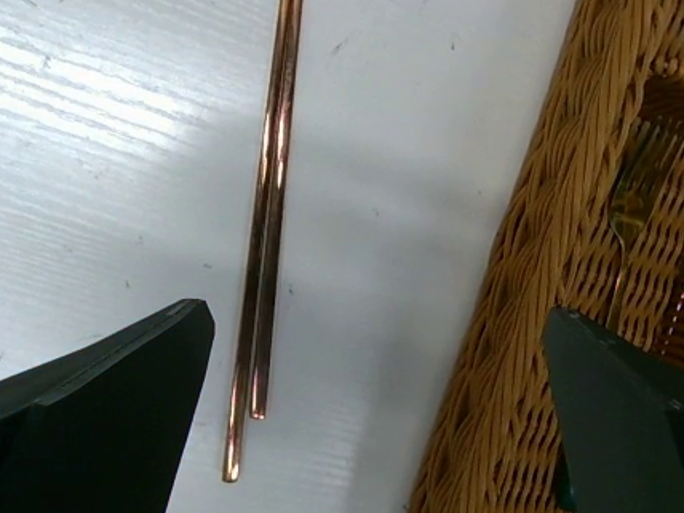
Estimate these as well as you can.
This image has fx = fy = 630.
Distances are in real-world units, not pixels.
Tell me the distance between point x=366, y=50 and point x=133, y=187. about 10.9 cm
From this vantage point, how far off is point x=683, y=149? about 29.0 cm
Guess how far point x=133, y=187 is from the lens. about 25.0 cm
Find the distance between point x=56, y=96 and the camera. about 23.9 cm
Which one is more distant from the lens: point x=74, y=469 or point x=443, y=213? point x=443, y=213
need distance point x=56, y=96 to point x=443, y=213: about 16.0 cm
